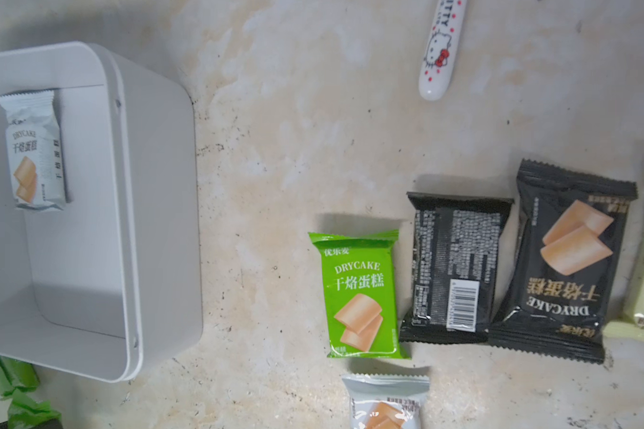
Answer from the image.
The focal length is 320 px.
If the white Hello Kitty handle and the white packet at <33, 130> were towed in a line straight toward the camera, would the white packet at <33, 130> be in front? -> No
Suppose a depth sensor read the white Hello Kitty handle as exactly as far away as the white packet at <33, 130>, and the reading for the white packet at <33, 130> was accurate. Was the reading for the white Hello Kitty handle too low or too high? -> Too high
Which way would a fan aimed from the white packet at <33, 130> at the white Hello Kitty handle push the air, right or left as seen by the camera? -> Right
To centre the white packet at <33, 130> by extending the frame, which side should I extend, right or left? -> Left
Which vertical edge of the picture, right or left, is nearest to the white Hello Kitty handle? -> Right
